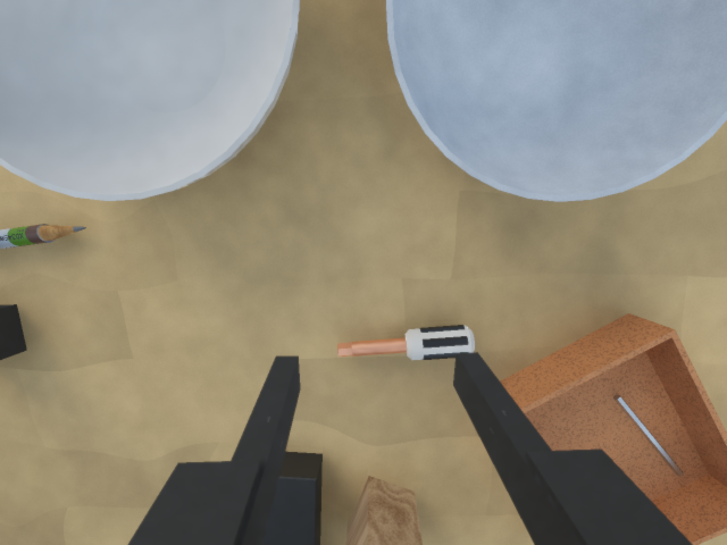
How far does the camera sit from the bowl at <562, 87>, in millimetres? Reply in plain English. 191 mm or so.
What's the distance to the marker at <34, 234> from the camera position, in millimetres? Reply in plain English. Around 208 mm.
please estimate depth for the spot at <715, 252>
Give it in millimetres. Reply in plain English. It's 207 mm away.
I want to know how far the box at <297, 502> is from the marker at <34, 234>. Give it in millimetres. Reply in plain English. 250 mm
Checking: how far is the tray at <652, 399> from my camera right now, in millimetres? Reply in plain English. 221 mm.
